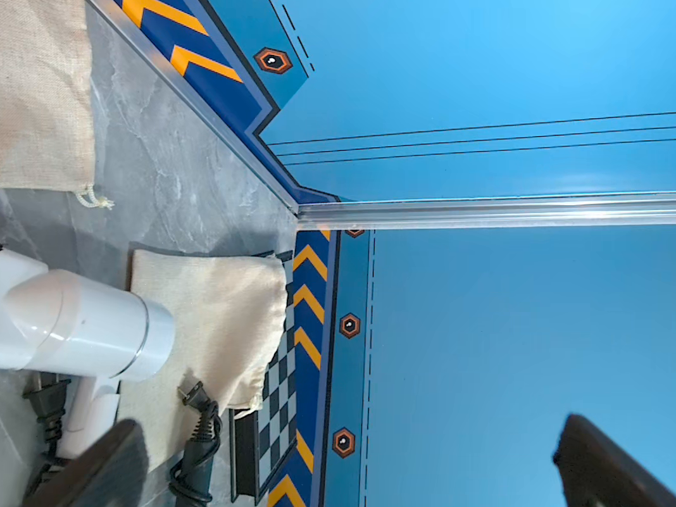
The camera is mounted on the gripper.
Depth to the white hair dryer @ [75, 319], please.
0.293m.
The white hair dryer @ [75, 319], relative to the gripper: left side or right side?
Left.
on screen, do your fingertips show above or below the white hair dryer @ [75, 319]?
Below.
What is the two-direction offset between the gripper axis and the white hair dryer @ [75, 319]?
0.192m left, 0.114m down.
